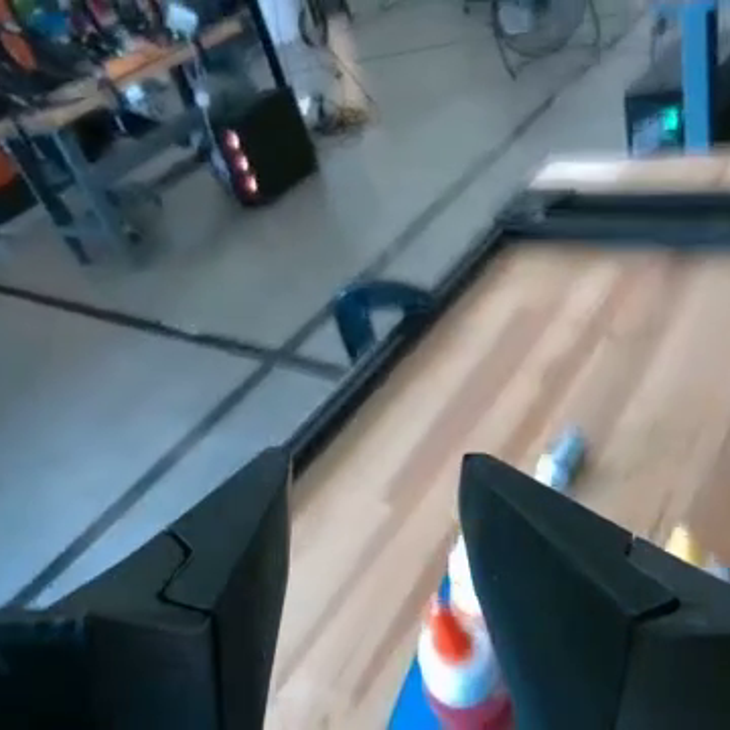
- For alignment with the red-capped bottle at (467,696), how should the TCP move sideways and vertically in the tool frame?
- You point straight at the red-capped bottle at (467,696) after moving 4 centimetres to the right and 13 centimetres down.
- what depth is the red-capped bottle at (467,696) at
- Relative to the camera, the red-capped bottle at (467,696) sits at a depth of 23 centimetres.
